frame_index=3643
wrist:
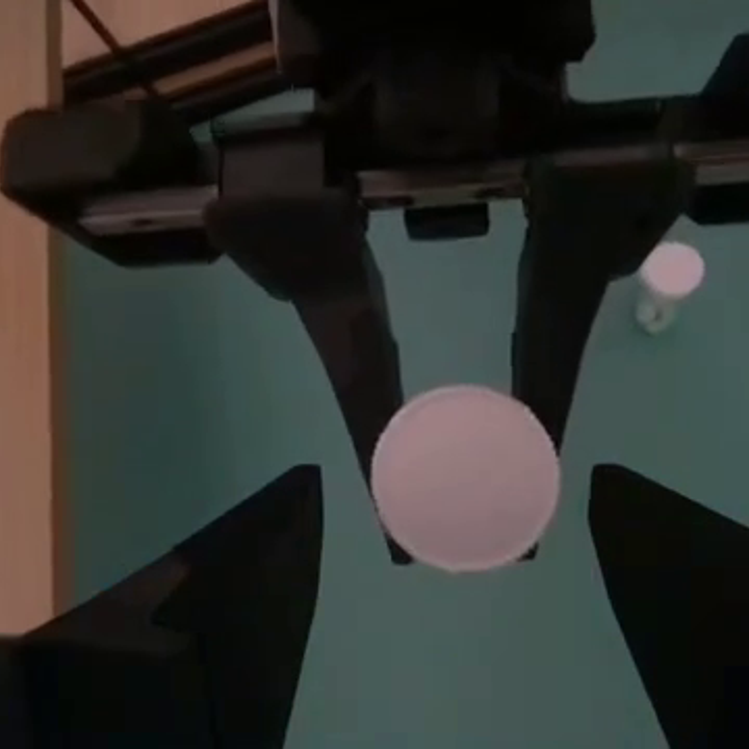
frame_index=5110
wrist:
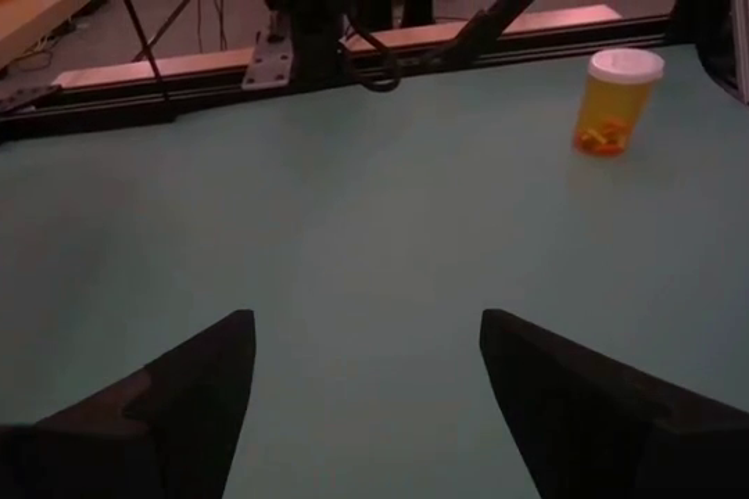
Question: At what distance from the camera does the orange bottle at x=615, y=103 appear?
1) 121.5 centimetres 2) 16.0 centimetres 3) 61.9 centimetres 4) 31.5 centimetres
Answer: 4

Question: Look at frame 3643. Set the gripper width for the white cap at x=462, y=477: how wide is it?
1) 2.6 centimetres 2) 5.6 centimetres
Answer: 1

